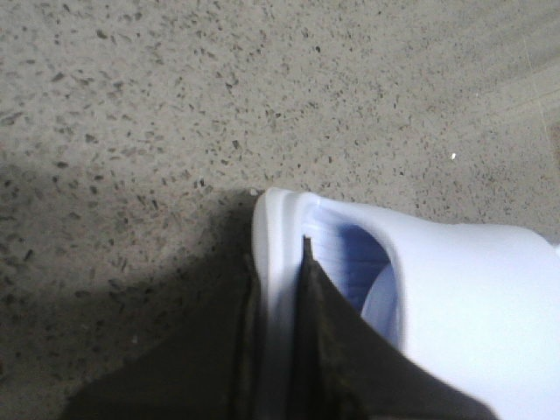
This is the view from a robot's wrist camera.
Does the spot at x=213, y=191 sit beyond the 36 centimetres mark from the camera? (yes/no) No
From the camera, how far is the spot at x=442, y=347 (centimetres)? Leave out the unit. 15.4
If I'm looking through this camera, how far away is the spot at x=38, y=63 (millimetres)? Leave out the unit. 118
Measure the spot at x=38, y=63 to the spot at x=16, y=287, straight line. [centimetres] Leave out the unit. 6.0
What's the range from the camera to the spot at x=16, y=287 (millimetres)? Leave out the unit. 102
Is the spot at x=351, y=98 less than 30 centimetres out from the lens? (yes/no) Yes
